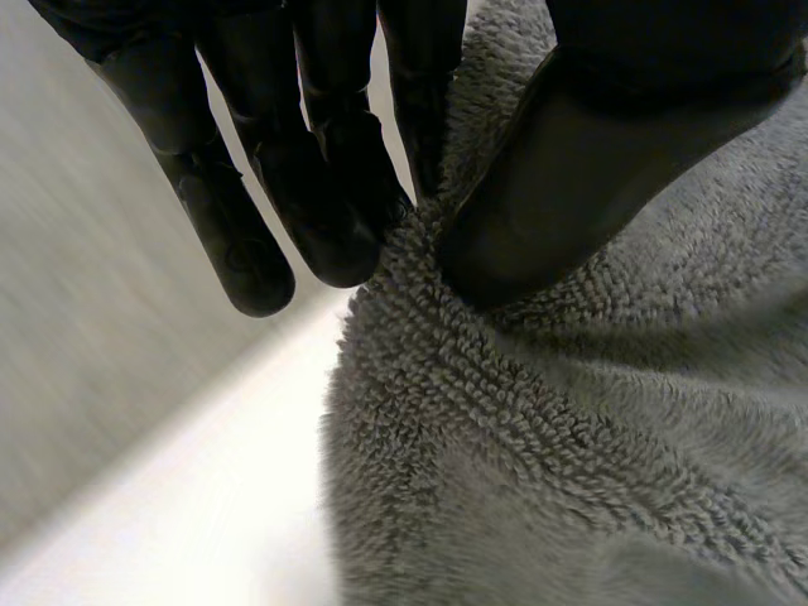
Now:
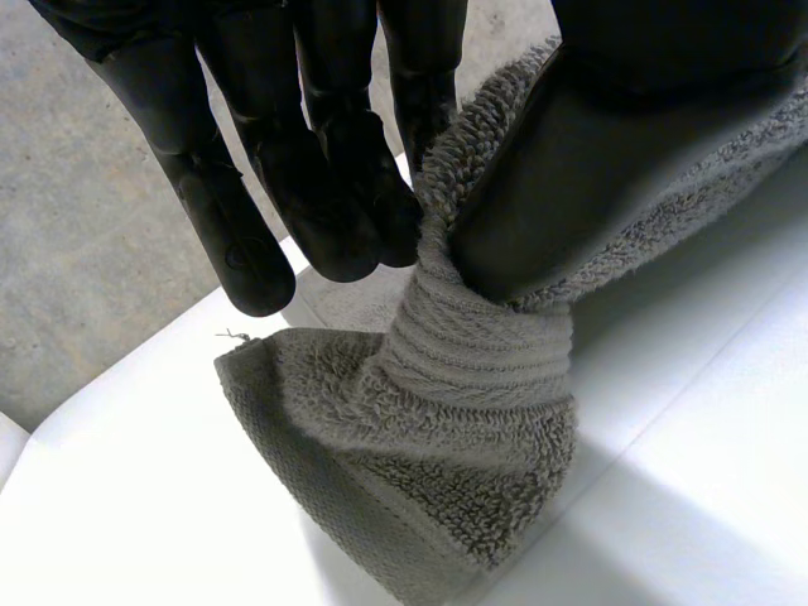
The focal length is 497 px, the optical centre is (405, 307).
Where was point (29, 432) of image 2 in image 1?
out of view
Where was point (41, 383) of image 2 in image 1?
out of view
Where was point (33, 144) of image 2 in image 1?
out of view
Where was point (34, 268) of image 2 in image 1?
out of view
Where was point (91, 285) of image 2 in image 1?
out of view
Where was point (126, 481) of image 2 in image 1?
out of view
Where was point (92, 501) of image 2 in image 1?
out of view
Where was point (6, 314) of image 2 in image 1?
out of view
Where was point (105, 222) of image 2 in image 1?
out of view
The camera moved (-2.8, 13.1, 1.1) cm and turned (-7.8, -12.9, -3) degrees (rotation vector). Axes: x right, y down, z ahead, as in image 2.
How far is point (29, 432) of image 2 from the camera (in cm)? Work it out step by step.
Same point in image 1: out of view, so can't triangulate
Depth ≈ 55.3 cm
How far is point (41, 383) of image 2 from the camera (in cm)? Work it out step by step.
Same point in image 1: out of view, so can't triangulate
Depth ≈ 55.3 cm
